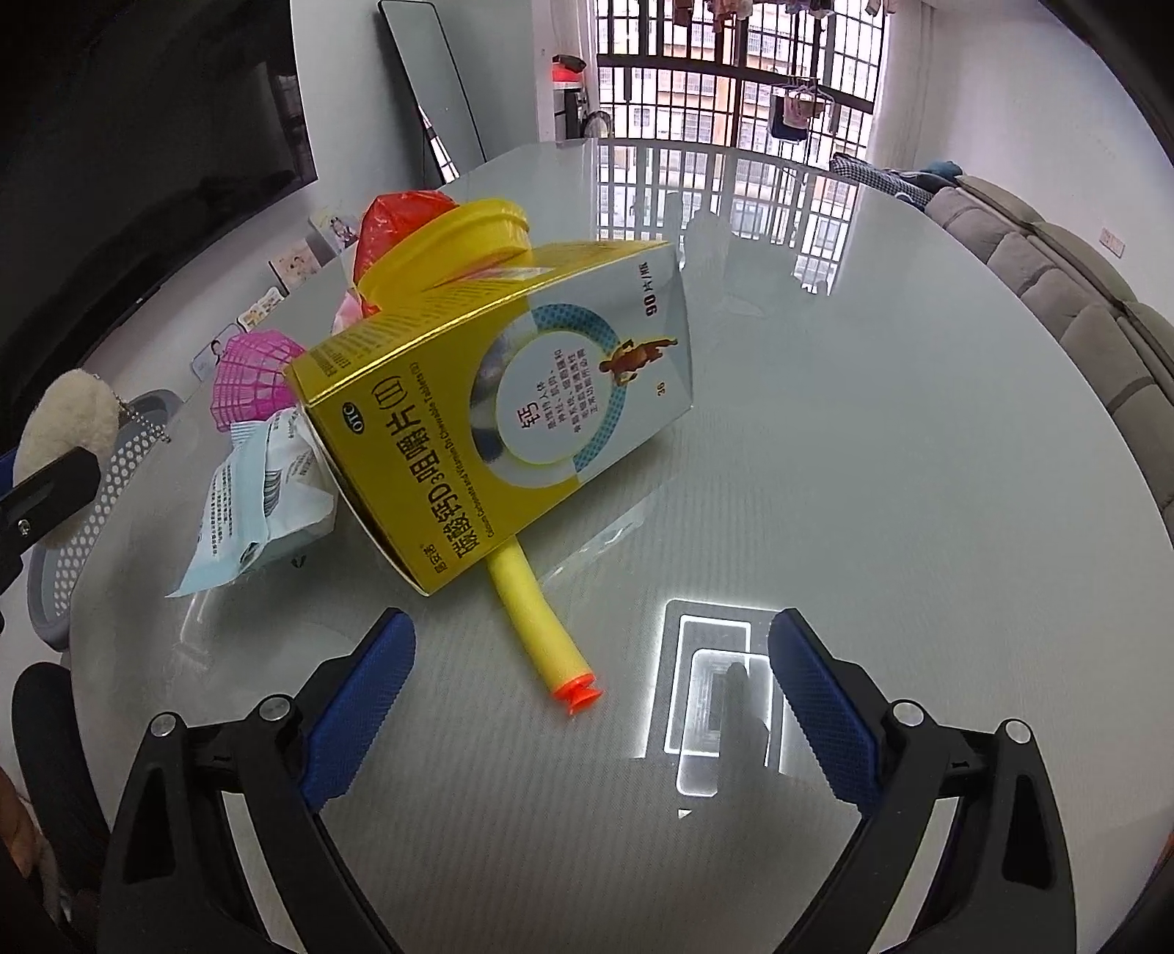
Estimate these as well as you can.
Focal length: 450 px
the yellow medicine box at (507, 412) camera range (cm) ... 11.4
grip width for the yellow foam dart at (544, 632) (cm) ... 1.3
distance the yellow medicine box at (507, 412) to the yellow foam dart at (544, 632) (cm) ... 6.0
the mask packet at (257, 507) distance to camera (cm) ... 11.8
camera-to-yellow foam dart at (544, 632) distance (cm) ... 12.0
